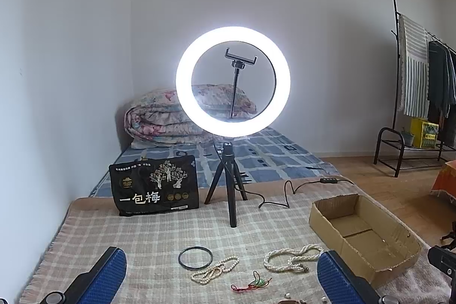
If the black bag at (144, 186) had to be moved to sit on the centre marker, should it go left or right?
right
If something struck the black bag at (144, 186) on its right as seen in the photo, would the black bag at (144, 186) move toward the edge or the middle of the frame?
the edge
